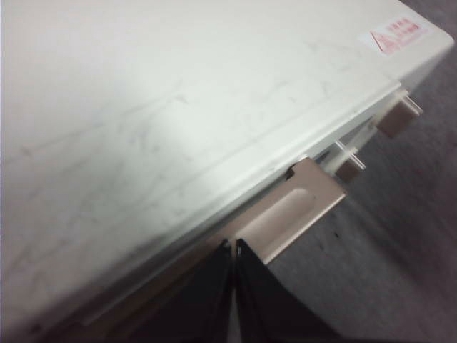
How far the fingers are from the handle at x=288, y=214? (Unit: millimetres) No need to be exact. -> About 26 millimeters.
